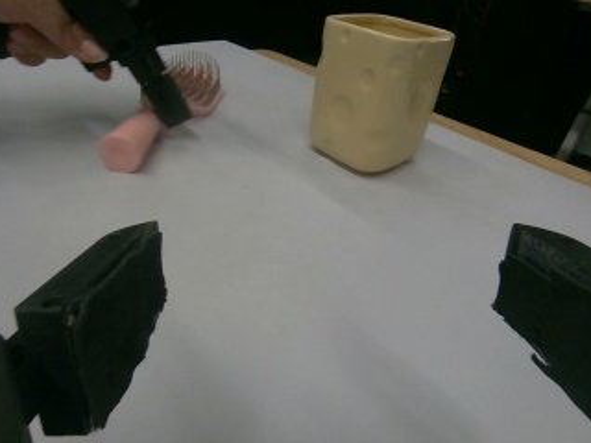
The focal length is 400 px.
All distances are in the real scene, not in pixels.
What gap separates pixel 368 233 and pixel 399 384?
114 millimetres

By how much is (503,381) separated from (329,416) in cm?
8.8

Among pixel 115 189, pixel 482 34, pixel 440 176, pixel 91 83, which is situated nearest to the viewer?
pixel 115 189

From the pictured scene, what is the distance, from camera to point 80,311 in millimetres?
60

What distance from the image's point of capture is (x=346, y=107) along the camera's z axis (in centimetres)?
31.8

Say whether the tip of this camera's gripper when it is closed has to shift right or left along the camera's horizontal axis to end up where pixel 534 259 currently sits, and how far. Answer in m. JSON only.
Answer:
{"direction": "right", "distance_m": 0.041}

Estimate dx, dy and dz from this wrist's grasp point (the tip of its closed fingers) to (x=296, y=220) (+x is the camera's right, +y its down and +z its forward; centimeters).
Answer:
(-0.7, -0.7, 16.5)

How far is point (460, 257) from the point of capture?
0.868 feet

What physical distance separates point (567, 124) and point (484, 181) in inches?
58.80

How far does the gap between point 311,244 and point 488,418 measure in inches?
5.20

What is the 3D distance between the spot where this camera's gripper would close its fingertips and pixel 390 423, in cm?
10.0

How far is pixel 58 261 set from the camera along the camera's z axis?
22.0 centimetres

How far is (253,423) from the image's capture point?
0.527 feet

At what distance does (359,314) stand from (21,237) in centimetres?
20.1

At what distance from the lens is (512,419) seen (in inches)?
6.89

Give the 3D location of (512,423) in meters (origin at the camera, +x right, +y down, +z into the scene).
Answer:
(0.093, 0.087, 0.173)

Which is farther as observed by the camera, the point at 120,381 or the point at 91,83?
the point at 91,83

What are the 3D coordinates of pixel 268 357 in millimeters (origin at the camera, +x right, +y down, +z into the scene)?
(-12, 63, 186)

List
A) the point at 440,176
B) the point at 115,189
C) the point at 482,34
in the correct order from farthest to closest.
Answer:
the point at 482,34, the point at 440,176, the point at 115,189

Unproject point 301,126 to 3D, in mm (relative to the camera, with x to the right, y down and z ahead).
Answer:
(6, -98, 416)

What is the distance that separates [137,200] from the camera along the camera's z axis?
0.903 feet

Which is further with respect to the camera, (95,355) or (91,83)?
(91,83)

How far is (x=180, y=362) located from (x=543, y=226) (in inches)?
11.11

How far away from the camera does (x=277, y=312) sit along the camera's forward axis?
0.208 m

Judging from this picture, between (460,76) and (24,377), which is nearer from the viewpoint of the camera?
(24,377)

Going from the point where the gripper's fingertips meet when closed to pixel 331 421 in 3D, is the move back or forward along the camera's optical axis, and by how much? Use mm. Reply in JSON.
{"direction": "forward", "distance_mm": 52}

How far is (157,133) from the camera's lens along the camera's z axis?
1.123 ft
